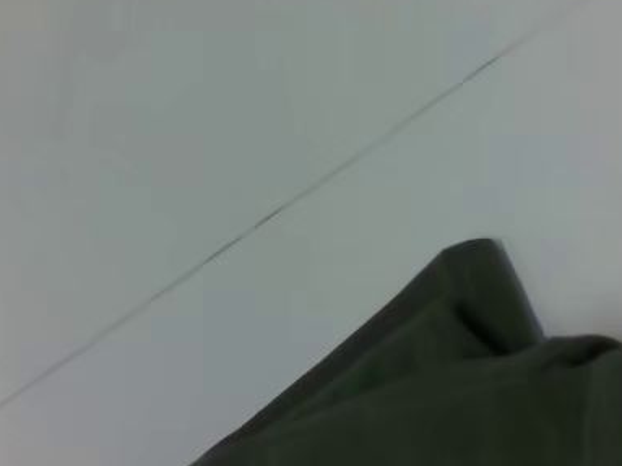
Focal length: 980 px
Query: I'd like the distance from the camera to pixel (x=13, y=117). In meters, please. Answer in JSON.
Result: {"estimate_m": 0.727}
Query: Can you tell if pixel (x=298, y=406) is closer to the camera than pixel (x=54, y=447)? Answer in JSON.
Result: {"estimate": true}
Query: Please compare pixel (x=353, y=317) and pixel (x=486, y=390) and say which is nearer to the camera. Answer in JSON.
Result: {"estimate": "pixel (x=486, y=390)"}
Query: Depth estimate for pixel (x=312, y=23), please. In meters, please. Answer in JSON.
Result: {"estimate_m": 0.447}
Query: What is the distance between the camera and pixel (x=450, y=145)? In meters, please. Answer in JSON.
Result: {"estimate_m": 0.344}
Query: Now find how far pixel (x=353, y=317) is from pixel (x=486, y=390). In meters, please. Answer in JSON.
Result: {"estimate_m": 0.103}
